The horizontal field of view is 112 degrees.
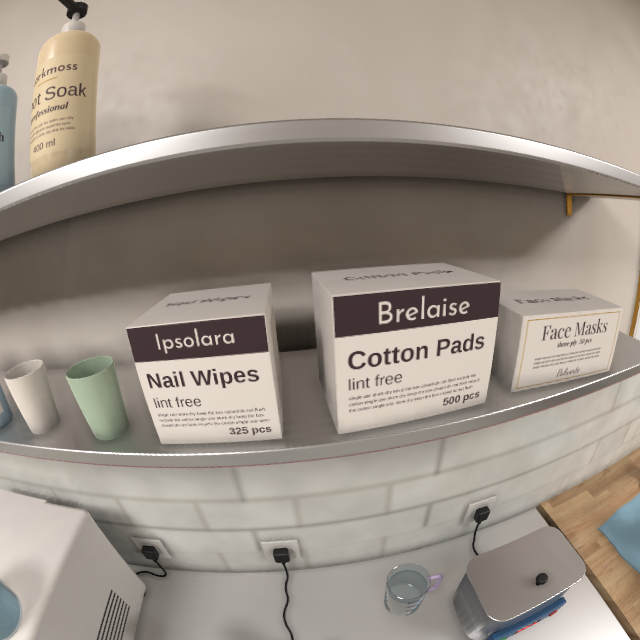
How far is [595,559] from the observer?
47.5cm

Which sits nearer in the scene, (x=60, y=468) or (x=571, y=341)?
(x=571, y=341)

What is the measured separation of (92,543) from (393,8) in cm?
108.8

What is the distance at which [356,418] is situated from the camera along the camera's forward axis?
28.2 cm

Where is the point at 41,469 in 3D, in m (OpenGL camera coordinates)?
(-0.644, -0.346, -0.504)

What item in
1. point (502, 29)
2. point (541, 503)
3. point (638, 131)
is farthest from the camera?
point (541, 503)

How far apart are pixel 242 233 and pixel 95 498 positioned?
66.9 centimetres

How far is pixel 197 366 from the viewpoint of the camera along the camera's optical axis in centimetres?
25.3

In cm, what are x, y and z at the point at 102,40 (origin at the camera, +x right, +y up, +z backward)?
(-33.7, 43.3, -29.1)

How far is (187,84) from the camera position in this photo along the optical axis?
13.53 inches

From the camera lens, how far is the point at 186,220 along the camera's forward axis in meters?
0.405

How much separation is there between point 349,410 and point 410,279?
12.8 centimetres

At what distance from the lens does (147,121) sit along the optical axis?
0.353 m

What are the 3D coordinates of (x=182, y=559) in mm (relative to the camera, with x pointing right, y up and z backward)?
(-350, -610, -624)

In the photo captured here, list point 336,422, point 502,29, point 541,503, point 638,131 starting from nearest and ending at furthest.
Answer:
point 336,422, point 502,29, point 638,131, point 541,503

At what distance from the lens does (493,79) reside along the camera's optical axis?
0.377 meters

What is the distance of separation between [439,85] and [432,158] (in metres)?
0.242

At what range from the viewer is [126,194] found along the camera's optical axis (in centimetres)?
30.4

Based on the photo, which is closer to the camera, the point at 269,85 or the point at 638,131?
the point at 269,85

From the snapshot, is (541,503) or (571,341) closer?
(571,341)

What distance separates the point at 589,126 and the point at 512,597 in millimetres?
931

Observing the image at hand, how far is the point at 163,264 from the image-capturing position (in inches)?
16.49

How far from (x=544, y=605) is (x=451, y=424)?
23.54 inches
